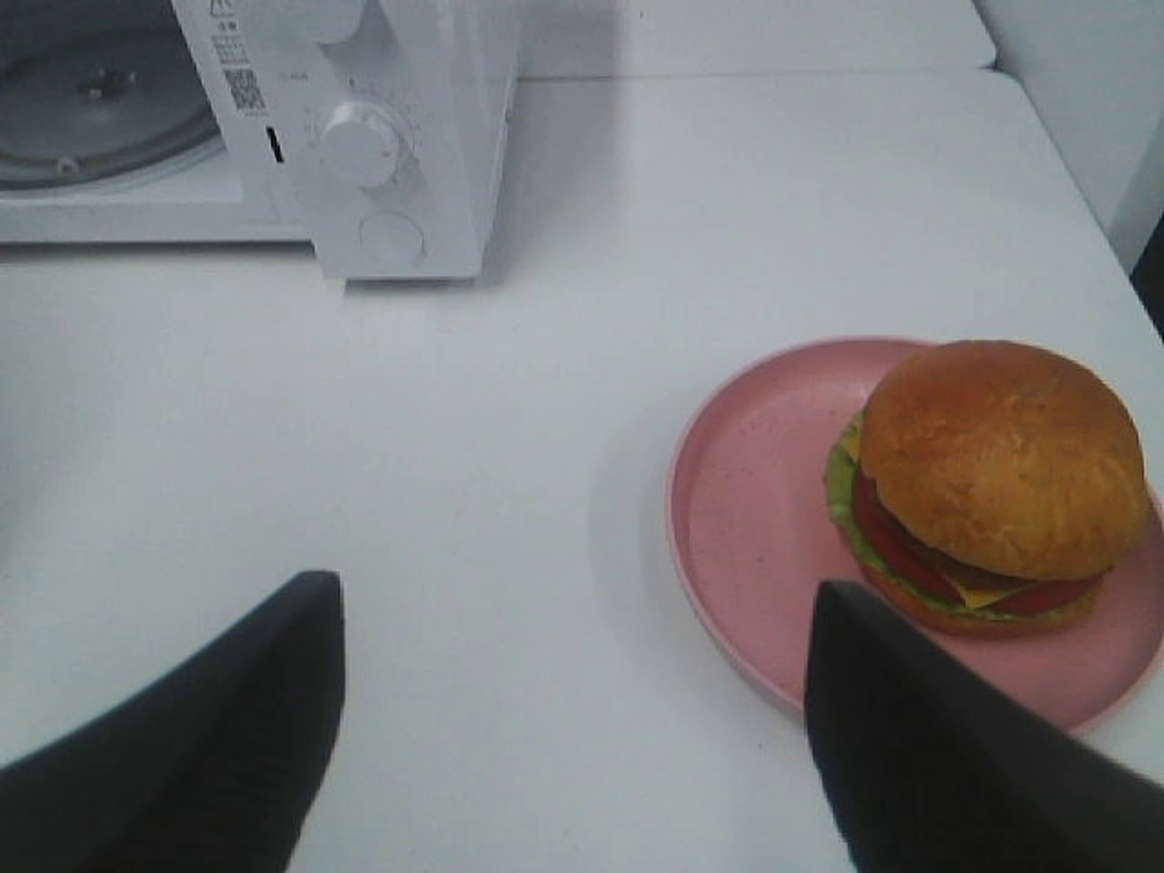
**Question:** Suppose I rotate this shot 90° counterclockwise to make it portrait. Will the burger seen at (x=988, y=490) sit lower or higher in the frame than the timer knob seen at (x=361, y=140)?
**Answer:** Higher

**Question:** Pulling the pink plate seen at (x=757, y=544) toward the side edge of the photo it's closest to: left or right?
**Answer:** Right

**Question:** Would a rightward swipe starting at the burger seen at (x=988, y=490), as seen by the camera, head toward the round button seen at (x=390, y=237)?
**Answer:** No

**Question:** If the robot turned its wrist camera as little as possible so that the timer knob seen at (x=361, y=140) just slipped out of view, would it turn left or right?
**Answer:** Right

**Question:** Should the photographer's focus distance for the burger seen at (x=988, y=490) be set nearer or farther compared with that for the round button seen at (x=390, y=237)?
**Answer:** Nearer

**Question:** Is it false that the round button seen at (x=390, y=237) sits left of the photo's centre?
**Answer:** No

